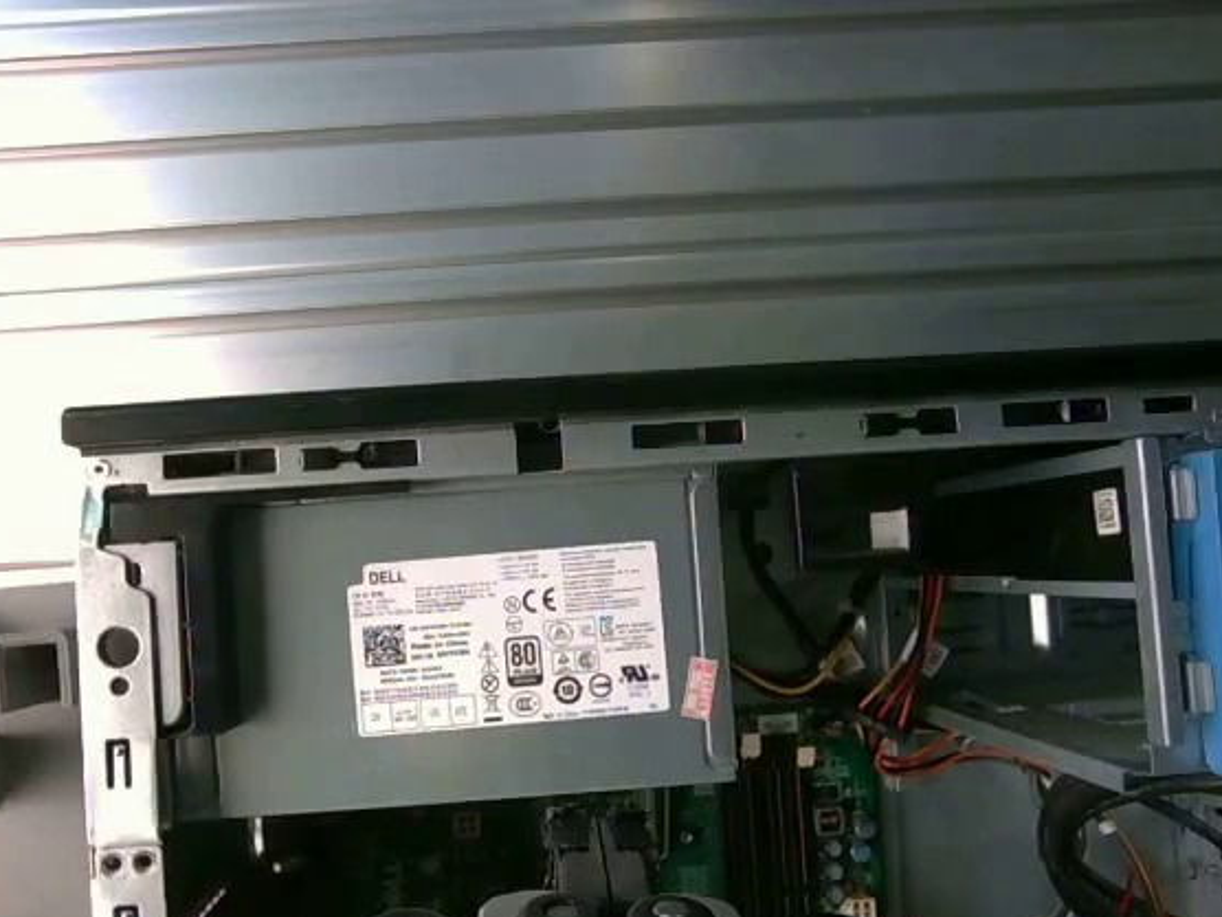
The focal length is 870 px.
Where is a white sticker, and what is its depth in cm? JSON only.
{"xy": [528, 636], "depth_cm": 21.6}
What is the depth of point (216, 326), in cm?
37.3
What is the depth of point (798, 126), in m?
0.382
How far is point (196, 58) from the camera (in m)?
0.377
